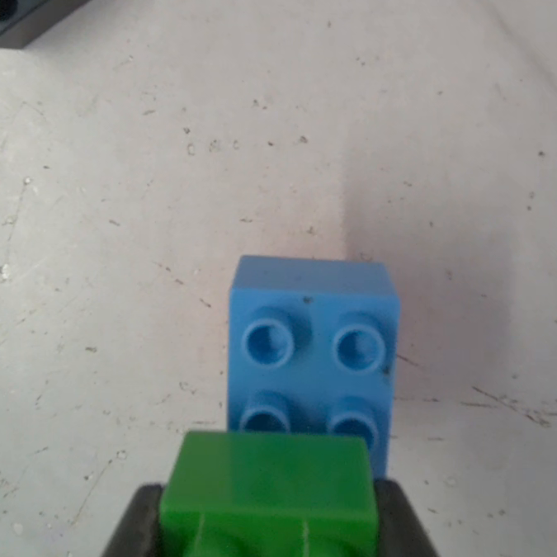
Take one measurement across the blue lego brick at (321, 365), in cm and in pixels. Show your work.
Real span ~ 3.0 cm
Opposite edges: (228, 359), (392, 371)
Apparent span = sqrt((392 - 228)**2 + (371 - 359)**2) = 164 px
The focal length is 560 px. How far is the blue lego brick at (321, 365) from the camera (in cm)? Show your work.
Depth = focal length * real span / apparent span = 560 * 3.0 / 164 = 10.2 cm
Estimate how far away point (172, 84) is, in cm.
15.3
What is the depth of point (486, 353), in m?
0.164
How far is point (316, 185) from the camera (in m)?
0.157
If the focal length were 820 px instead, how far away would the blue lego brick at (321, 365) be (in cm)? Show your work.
Depth = focal length * real span / apparent span = 820 * 3.0 / 164 = 15.0 cm
